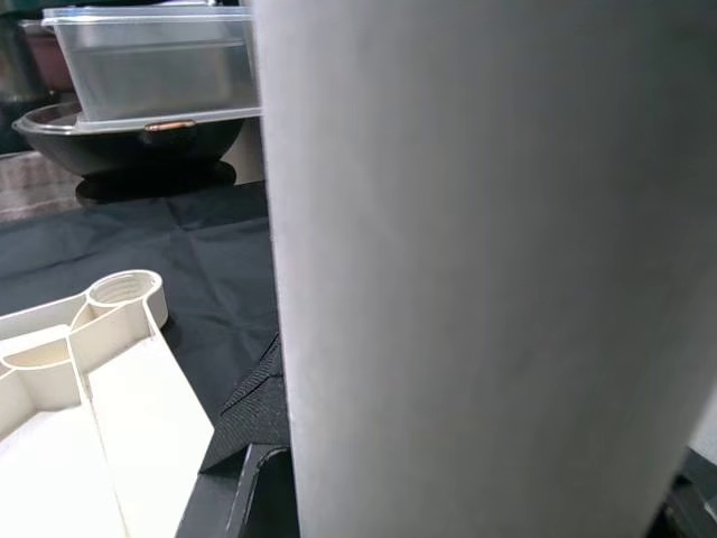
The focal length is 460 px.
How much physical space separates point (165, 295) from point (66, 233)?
210mm

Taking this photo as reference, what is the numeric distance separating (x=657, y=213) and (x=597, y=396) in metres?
0.02

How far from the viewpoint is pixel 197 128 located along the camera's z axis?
0.68m

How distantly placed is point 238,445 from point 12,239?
545 millimetres

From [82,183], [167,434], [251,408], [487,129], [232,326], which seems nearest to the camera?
[487,129]

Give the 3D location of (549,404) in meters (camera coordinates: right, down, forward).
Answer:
(0.020, 0.015, 0.047)

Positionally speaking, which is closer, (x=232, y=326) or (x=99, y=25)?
(x=232, y=326)

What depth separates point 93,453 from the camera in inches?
8.86

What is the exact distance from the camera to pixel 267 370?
76 millimetres

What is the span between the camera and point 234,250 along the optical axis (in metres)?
0.44

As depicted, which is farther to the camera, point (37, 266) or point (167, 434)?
point (37, 266)

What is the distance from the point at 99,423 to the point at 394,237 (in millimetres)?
254

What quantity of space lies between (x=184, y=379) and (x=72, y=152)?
53.9 cm

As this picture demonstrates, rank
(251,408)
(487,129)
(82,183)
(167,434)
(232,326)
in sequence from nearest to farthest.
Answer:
(487,129)
(251,408)
(167,434)
(232,326)
(82,183)

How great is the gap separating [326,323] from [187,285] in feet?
1.18

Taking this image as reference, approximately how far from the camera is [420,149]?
38 mm

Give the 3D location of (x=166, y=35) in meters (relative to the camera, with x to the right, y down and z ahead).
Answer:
(-0.269, -0.308, 0.614)

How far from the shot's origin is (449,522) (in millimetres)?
54

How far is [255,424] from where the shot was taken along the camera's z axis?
6.6 centimetres

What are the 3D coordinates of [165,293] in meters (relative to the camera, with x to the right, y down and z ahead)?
(-0.161, 0.029, 0.366)

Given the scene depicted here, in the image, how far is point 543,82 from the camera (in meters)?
0.04

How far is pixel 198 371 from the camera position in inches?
10.98

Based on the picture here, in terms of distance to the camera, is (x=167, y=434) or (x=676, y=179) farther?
(x=167, y=434)
